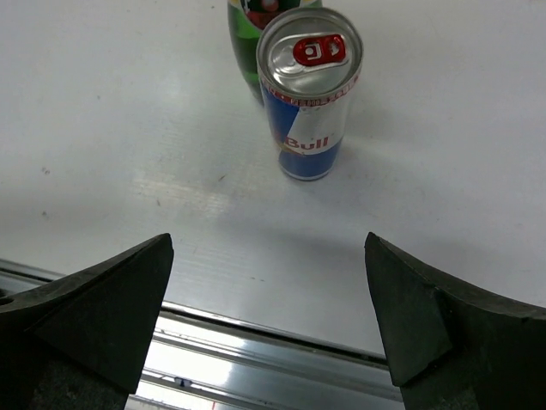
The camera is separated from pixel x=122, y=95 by 319 millimetres.
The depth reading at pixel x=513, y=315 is 60 millimetres.
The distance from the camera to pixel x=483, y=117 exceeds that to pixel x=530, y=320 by 230 millimetres.
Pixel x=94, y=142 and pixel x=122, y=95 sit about 51 millimetres from each other.
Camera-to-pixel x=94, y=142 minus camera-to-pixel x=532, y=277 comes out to 59 millimetres.
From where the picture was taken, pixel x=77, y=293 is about 85 millimetres away.
